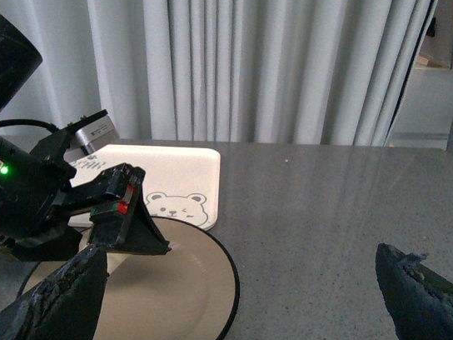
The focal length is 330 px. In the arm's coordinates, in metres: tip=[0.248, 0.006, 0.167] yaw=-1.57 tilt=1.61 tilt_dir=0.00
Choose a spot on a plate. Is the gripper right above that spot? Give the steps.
Plate: pixel (169, 306)
Where the gripper would land: below the picture
Gap right in the picture ≈ -0.053 m
Gap up in the picture ≈ 0.172 m
Picture right, in the arm's axes = (cos(yaw), sin(yaw)) = (cos(-1.57), sin(-1.57)) = (0.001, -1.000)
Picture up, in the arm's axes = (-sin(yaw), cos(yaw)) = (1.000, 0.001)
Move = gap right · picture right + gap up · picture up = -0.053 · (0.001, -1.000) + 0.172 · (1.000, 0.001) = (0.172, 0.053) m
Goal = tip + move = (0.248, 0.006) + (0.172, 0.053) = (0.420, 0.059) m
Distance to move = √(0.172² + 0.053²) = 0.180 m
Lined up (within 0.02 m)? 0.180 ≥ 0.02, so no
